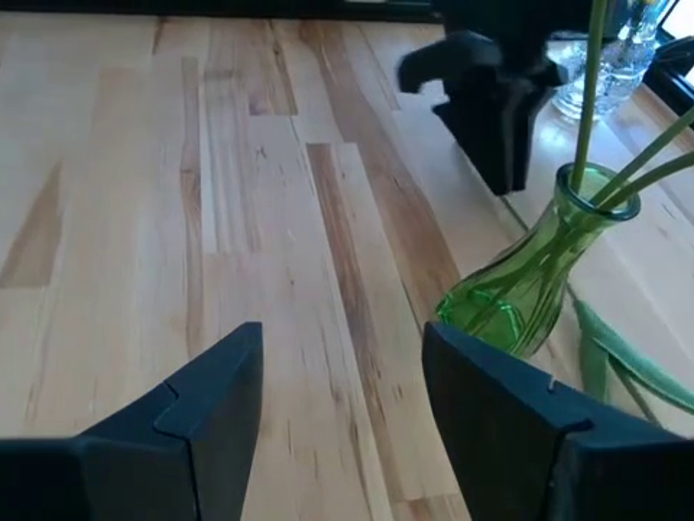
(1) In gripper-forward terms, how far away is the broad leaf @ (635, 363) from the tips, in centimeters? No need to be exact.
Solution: Still 16 cm.
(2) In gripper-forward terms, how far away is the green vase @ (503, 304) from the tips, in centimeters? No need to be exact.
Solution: Still 14 cm.
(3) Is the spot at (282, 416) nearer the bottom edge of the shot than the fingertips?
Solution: Yes.
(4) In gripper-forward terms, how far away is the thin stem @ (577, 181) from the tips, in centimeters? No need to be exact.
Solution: Still 11 cm.
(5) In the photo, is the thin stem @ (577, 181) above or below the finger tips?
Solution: In the photo, the thin stem @ (577, 181) is above the finger tips.
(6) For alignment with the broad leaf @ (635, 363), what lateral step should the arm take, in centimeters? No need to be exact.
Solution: Estimate: 20 cm to the right.
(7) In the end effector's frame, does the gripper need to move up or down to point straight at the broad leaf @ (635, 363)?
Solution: In the gripper's frame, the vertical direction toward the broad leaf @ (635, 363) is down.
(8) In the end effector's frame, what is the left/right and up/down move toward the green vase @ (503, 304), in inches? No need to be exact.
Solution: You'd move 4 in to the right and 2 in down.
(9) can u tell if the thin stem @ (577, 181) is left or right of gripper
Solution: I'm going with right.
